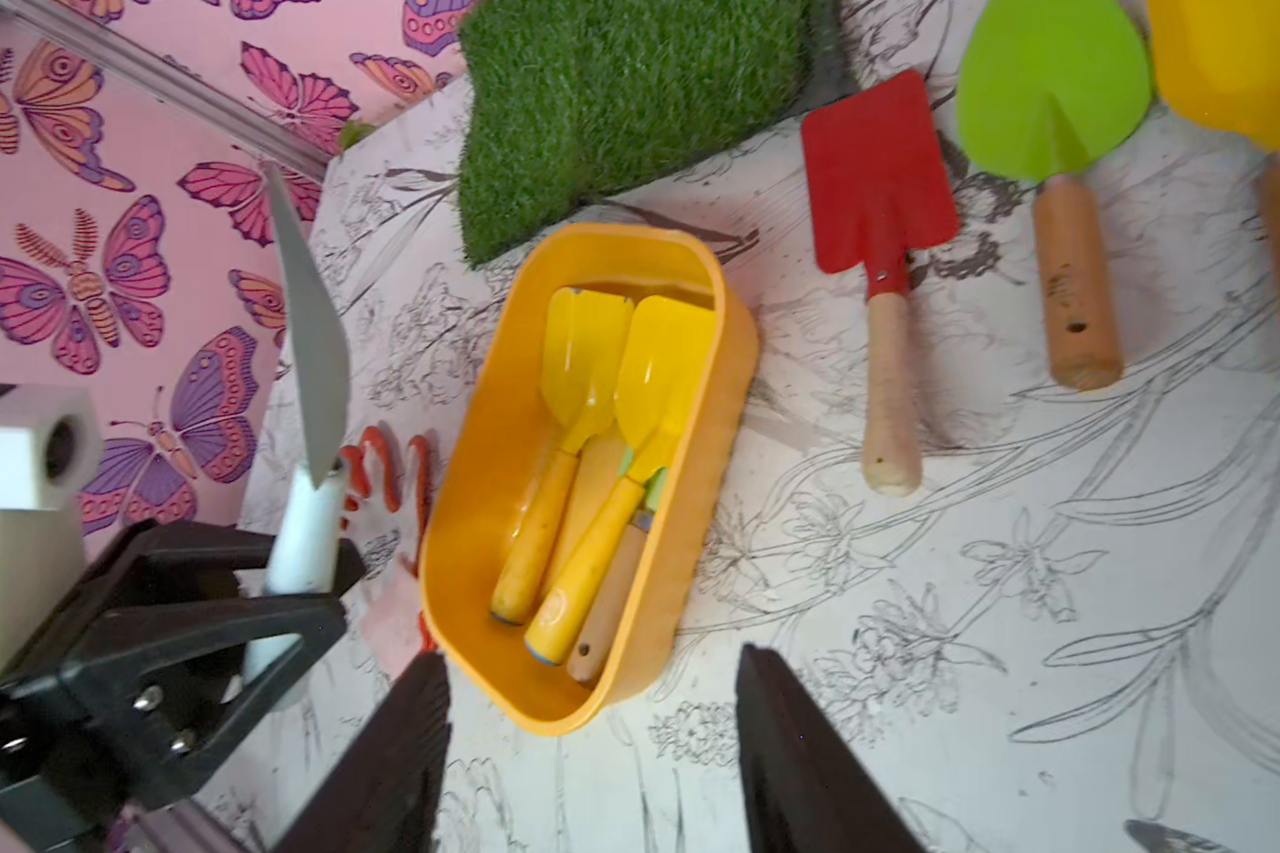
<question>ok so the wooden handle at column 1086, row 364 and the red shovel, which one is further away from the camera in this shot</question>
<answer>The red shovel.</answer>
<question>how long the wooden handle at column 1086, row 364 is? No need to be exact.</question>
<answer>9cm.</answer>
